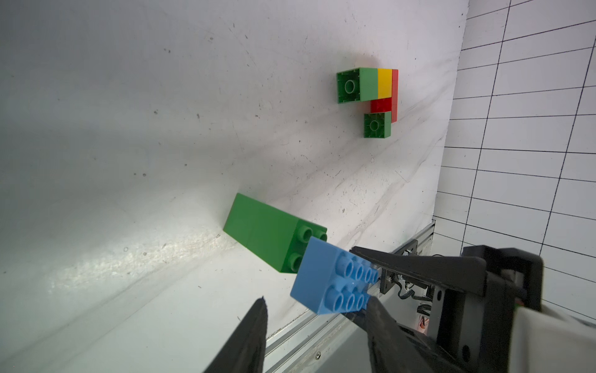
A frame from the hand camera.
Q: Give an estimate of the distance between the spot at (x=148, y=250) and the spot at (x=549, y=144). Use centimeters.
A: 82.7cm
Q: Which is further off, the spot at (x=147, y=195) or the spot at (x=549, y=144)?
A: The spot at (x=549, y=144)
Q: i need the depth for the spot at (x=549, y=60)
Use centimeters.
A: 52.2cm
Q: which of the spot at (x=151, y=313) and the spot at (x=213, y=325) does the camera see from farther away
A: The spot at (x=213, y=325)
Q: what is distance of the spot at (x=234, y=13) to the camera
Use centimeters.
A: 15.0cm
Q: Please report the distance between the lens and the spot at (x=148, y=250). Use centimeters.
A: 13.6cm
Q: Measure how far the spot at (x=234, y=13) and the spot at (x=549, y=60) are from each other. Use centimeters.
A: 77.7cm
